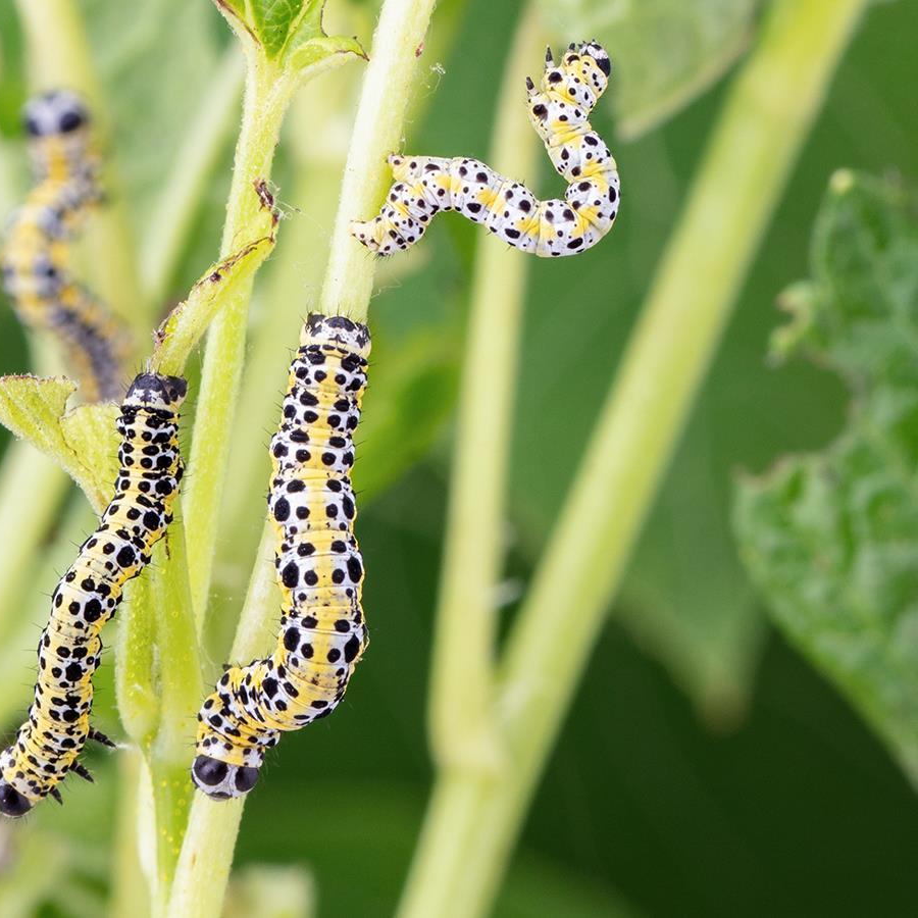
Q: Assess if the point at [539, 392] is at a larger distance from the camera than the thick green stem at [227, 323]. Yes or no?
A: yes
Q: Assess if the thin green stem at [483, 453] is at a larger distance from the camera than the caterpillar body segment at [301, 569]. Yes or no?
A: yes
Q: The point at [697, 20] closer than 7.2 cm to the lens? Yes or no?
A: no
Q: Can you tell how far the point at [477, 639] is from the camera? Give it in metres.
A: 0.143
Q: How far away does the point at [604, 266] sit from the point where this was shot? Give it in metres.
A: 0.200
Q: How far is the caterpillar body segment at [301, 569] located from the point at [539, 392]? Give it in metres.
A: 0.094
